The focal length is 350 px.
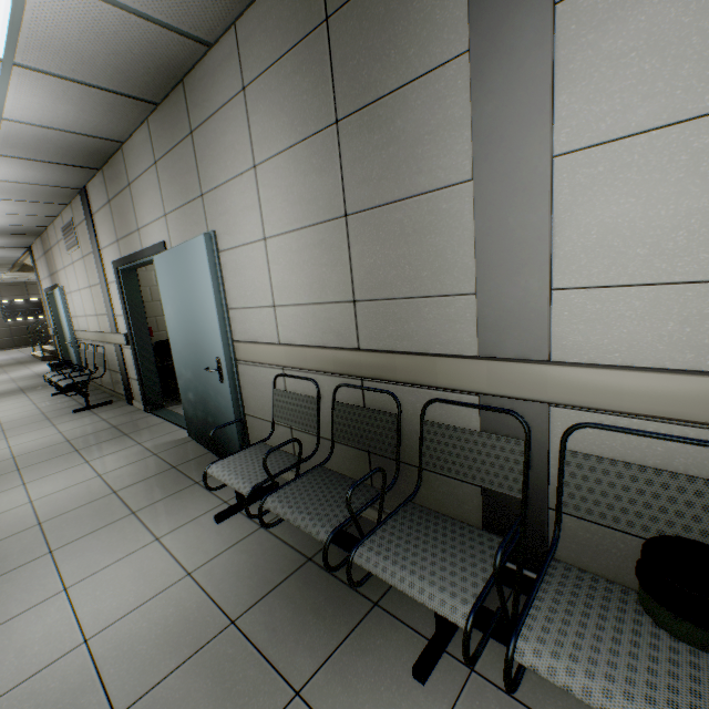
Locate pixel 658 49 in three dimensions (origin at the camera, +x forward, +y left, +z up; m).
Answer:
(1.08, -0.93, 0.93)

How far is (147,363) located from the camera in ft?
16.8

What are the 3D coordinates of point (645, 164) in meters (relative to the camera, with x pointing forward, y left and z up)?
(1.16, -0.95, 0.62)

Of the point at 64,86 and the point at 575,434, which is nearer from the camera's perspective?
the point at 575,434

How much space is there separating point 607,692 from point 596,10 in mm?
2029

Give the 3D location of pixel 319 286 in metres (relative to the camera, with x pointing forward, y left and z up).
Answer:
(2.29, 0.23, 0.44)

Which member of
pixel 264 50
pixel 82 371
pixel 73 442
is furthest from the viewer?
pixel 82 371

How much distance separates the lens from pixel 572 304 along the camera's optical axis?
138cm

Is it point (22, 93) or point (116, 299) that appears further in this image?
point (116, 299)

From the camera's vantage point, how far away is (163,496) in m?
2.93

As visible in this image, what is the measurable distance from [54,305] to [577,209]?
1136 cm

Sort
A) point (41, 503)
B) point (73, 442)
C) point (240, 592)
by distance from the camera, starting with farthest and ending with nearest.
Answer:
point (73, 442) > point (41, 503) > point (240, 592)

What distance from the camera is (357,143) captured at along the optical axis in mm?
1880

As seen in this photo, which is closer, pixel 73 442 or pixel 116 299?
pixel 73 442

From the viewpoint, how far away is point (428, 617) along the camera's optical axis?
5.48 feet

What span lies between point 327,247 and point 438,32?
43.6 inches

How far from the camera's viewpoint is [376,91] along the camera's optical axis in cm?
175

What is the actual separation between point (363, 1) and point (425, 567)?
2.54 metres

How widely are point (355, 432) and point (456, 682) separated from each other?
120 centimetres

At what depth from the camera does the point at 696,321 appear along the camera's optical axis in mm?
1154

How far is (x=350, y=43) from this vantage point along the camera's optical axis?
178 centimetres

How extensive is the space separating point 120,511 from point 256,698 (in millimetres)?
2006

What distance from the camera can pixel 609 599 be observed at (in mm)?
1173
